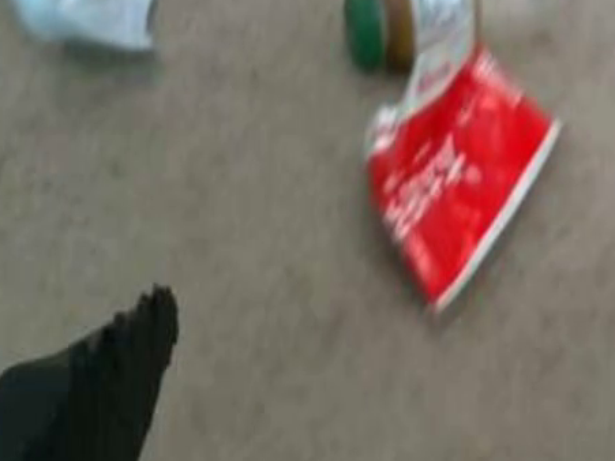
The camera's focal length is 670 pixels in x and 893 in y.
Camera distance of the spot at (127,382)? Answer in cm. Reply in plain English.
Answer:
Roughly 10.7 cm.
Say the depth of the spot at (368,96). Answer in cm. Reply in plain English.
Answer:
That's 49.7 cm.
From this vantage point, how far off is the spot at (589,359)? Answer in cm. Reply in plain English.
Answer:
I'd say 38.2 cm.
